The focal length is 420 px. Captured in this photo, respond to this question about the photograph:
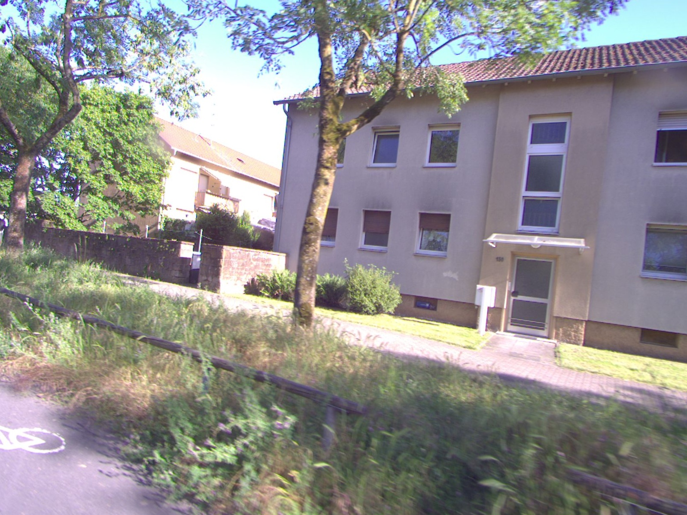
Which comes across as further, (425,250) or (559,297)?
(425,250)

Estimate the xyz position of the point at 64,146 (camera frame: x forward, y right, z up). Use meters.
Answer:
(20.66, -13.54, 5.17)

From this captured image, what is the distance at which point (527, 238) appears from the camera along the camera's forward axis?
39.2 ft

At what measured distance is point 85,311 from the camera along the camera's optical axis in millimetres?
6348

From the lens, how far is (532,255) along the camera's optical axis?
11958 mm

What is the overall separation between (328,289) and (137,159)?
17.5 m

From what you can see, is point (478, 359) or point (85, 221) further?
point (85, 221)

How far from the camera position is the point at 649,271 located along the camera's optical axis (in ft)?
36.2

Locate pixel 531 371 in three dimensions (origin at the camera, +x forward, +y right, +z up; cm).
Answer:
(741, 331, -193)

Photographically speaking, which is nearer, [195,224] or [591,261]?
[591,261]

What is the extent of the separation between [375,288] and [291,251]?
5.10 meters

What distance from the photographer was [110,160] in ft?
84.5

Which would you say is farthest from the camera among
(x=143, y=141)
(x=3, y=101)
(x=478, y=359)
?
(x=143, y=141)

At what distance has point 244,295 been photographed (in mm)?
13241

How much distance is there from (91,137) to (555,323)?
73.2ft

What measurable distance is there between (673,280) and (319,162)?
391 inches

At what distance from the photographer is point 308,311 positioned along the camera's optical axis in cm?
573

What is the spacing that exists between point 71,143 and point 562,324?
22.4 metres

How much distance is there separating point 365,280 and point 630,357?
662cm

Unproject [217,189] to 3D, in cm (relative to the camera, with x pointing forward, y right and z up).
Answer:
(3264, -966, 500)

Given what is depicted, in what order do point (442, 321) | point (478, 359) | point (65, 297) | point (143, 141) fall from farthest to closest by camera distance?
point (143, 141) → point (442, 321) → point (478, 359) → point (65, 297)

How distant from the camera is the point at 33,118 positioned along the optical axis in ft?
50.7

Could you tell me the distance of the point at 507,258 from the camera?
1216 cm
